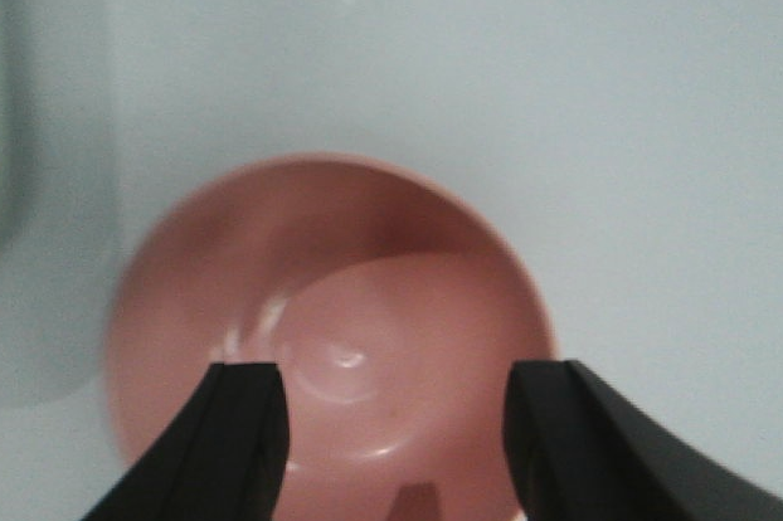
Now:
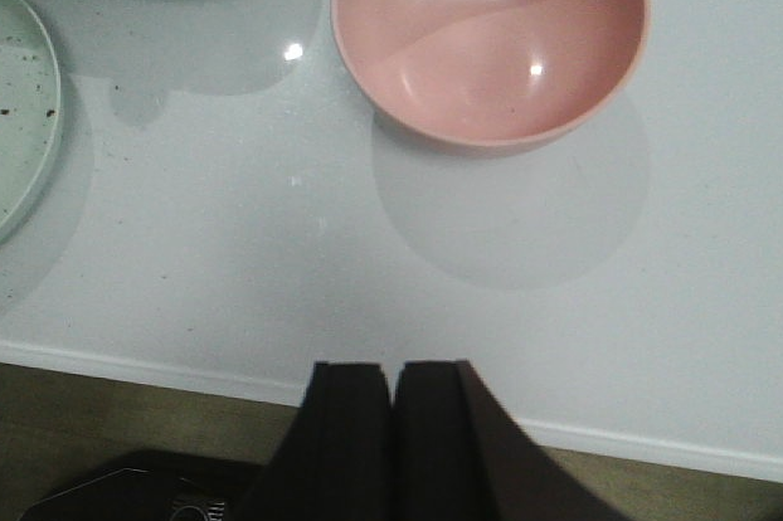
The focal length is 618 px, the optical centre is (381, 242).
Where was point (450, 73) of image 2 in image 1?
[306, 364]
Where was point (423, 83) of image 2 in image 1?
hidden
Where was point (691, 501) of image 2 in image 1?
hidden
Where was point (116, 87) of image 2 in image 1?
out of view
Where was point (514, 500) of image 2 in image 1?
on the gripper
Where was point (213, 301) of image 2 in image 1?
out of view
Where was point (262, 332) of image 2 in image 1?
out of view
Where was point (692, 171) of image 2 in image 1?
hidden
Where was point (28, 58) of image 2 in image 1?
out of view
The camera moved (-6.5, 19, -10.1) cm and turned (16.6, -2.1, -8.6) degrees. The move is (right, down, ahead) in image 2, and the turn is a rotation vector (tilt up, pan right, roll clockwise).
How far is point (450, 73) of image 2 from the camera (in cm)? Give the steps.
Same point in image 1: (306, 364)
Lens distortion: small
With the camera's turn undone = (306, 364) rotated by (-16.6, 2.1, 8.6) degrees = (289, 553)
Shift in y = 553 - 73 = 480 px
Pixels from centre = 553 - 242 = 311 px
Depth = (focal length · move down - pixels from centre · move ahead) / shift = (618 · 19 - 311 · (-10.1)) / 480 = (11742 - (-3141.1)) / 480 = 14883.1 / 480 = 31.0 cm
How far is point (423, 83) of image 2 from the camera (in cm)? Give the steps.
Same point in image 1: hidden, so can't triangulate
Depth ≈ 31.0 cm
